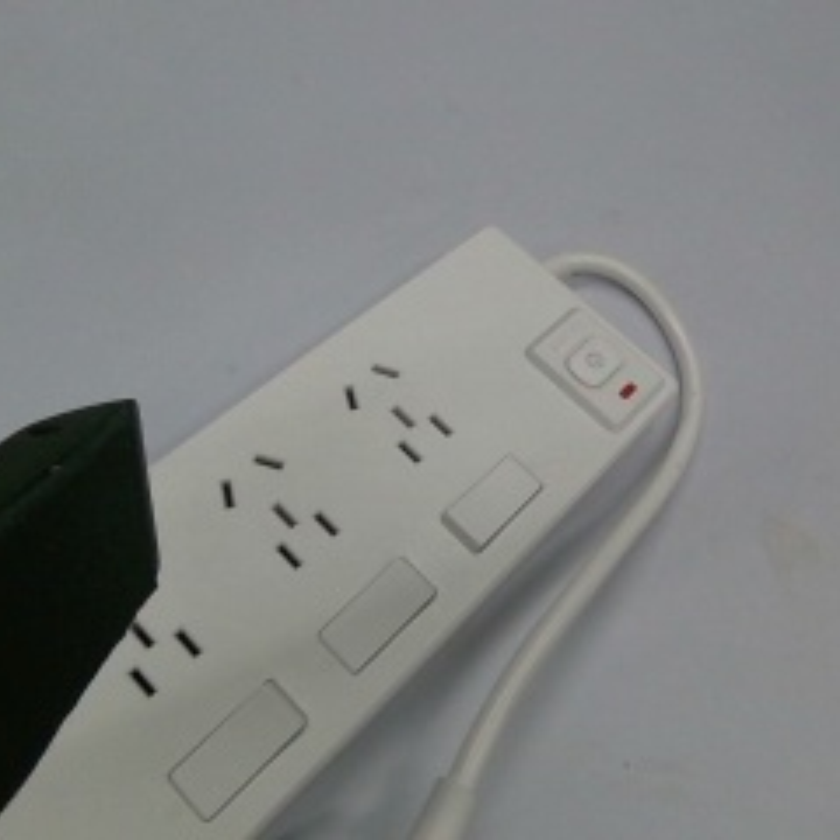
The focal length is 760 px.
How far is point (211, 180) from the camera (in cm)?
27.4
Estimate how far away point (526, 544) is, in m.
0.21
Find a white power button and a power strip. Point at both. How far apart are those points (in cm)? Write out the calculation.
White power button: at (596, 358), depth ~ 23.5 cm
Power strip: at (369, 491), depth ~ 20.5 cm
Difference across the image ~ 7.7 cm
Depth difference = 23.5 - 20.5 = 3.0 cm
Straight-line distance = sqrt(difference across the image**2 + depth difference**2) = sqrt(7.7**2 + 3.0**2) = 8.3 cm
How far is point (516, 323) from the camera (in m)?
0.24
